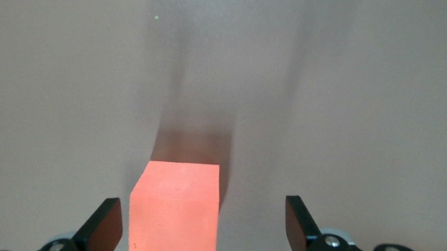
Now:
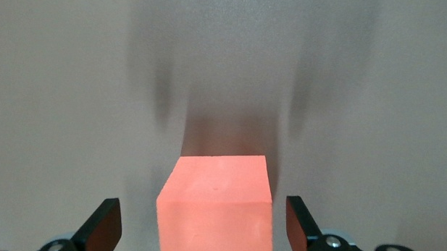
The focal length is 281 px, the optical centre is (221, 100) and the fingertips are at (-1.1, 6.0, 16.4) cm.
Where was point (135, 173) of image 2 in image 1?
[113, 172]
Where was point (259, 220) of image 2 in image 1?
[208, 215]
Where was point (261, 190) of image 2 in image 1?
[212, 192]
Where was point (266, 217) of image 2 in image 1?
[213, 213]
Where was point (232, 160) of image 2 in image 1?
[192, 166]
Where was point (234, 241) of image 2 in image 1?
[188, 230]
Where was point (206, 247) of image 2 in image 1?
[165, 234]
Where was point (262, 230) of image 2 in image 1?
[210, 223]
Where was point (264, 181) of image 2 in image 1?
[215, 185]
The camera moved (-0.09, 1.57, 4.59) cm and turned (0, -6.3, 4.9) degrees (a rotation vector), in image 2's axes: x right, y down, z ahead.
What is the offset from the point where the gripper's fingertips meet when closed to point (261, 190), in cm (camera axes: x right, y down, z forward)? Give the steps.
In image 1: (212, 192)
Lens distortion: small
With the camera's turn undone = (212, 192) rotated by (0, 6.3, -4.9) degrees = (251, 191)
Disparity in x = 251 - 261 = -10 px
Pixels from centre = 251 - 221 = 30 px
Depth = (focal length * move right - pixels from centre * move ahead) / disparity = (281 * (-0.09) - 30 * 4.59) / (-10) = (-25.29 - 137.7) / (-10) = -162.99 / (-10) = 16.3 cm
Right of the camera = (x - centre x) * depth / focal length = (261 - 221) * 16.3 / 281 = 2.3 cm
Down from the camera = (y - centre y) * depth / focal length = (190 - 100) * 16.3 / 281 = 5.2 cm
From the fingertips = (right, down, depth) - fingertips = (2.3, 5.2, 16.3) - (-1.1, 6.0, 16.4) = (3.4, -0.8, -0.1) cm
Is that point where the fingertips would close? maybe
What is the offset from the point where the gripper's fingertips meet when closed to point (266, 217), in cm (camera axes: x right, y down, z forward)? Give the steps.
In image 1: (213, 213)
Lens distortion: small
With the camera's turn undone = (213, 213) rotated by (0, 6.3, -4.9) degrees = (254, 212)
Disparity in x = 254 - 266 = -12 px
Pixels from centre = 254 - 221 = 33 px
Depth = (focal length * move right - pixels from centre * move ahead) / disparity = (281 * (-0.09) - 33 * 4.59) / (-12) = (-25.29 - 151.47) / (-12) = -176.76 / (-12) = 14.7 cm
Right of the camera = (x - centre x) * depth / focal length = (266 - 221) * 14.7 / 281 = 2.4 cm
Down from the camera = (y - centre y) * depth / focal length = (217 - 100) * 14.7 / 281 = 6.1 cm
From the fingertips = (right, down, depth) - fingertips = (2.4, 6.1, 14.7) - (-1.1, 6.0, 16.4) = (3.5, 0.1, -1.7) cm
Is that point where the fingertips would close? maybe
